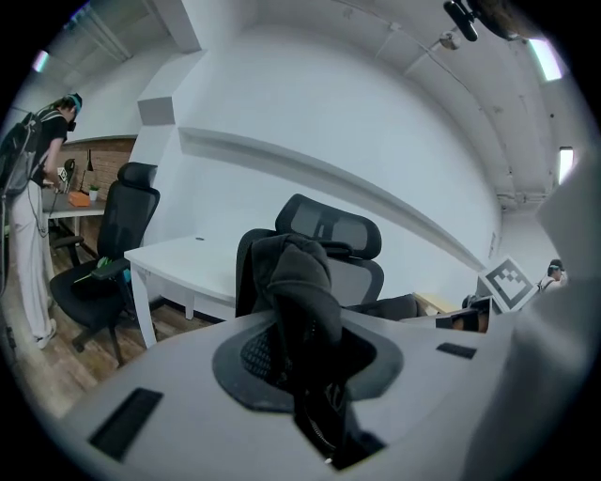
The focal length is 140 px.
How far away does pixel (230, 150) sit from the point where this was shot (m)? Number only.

0.825

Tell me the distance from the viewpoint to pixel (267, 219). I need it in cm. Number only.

92.9

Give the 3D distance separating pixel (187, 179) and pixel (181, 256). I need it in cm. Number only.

62.7

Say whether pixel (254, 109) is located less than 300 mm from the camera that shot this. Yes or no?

No.

